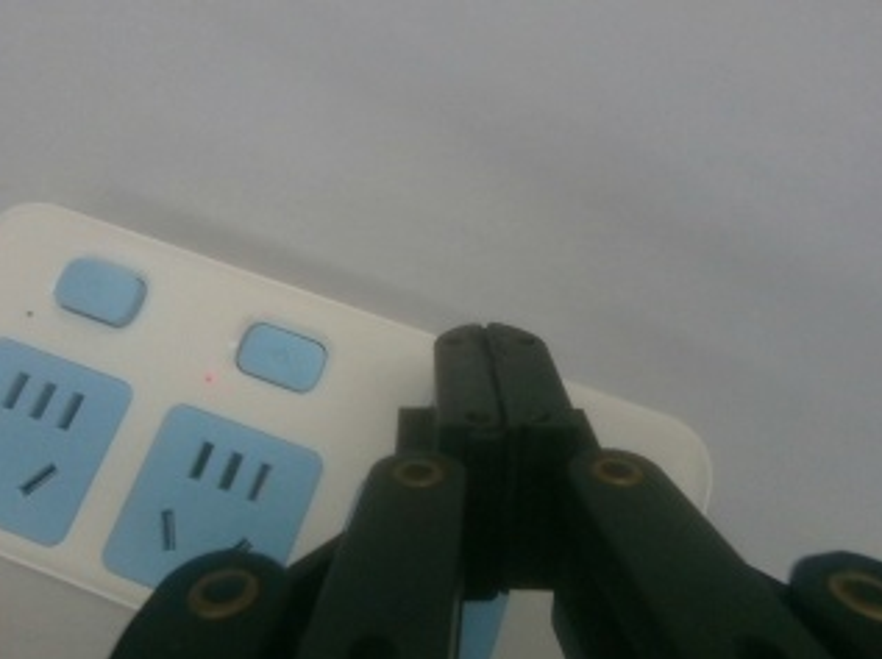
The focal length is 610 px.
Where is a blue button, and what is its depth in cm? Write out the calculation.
Position in the image: (279, 348)
Opposite edges: (240, 342), (321, 371)
Size in pixels = √((321 - 240)² + (371 - 342)²) = 86 px
True size ≈ 1.8 cm
Distance from the camera = focal length · true size / size in pixels = 610 · 1.8 / 86 = 12.8 cm
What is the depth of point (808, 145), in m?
0.178
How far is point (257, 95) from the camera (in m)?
0.177
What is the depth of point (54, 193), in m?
0.168
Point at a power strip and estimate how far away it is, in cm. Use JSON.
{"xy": [118, 418], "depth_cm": 12.3}
